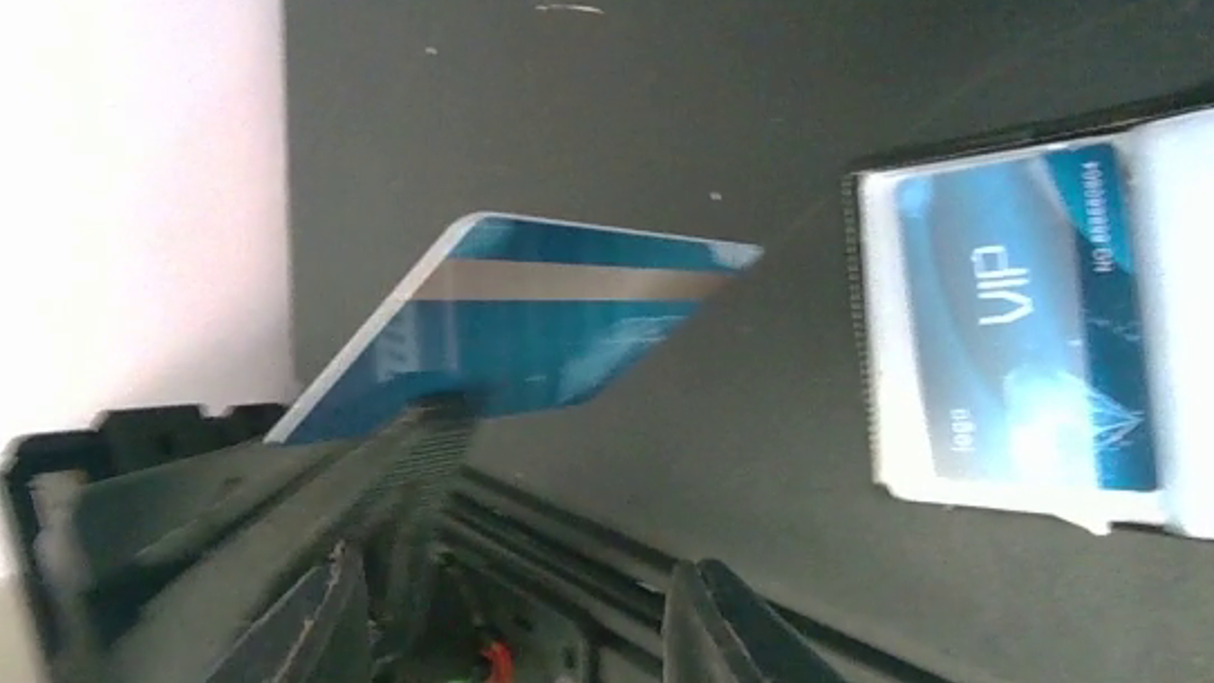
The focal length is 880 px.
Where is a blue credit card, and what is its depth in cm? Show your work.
Position in the image: (1022, 287)
Endpoints: (1007, 160), (1045, 483)
Size in pixels = sqrt((1045 - 1007)**2 + (483 - 160)**2) = 325 px
True size ~ 8.4 cm
Depth = focal length * true size / size in pixels = 880 * 8.4 / 325 = 22.7 cm
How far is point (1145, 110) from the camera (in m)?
0.209
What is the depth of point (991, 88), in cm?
23.8
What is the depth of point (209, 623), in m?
0.152
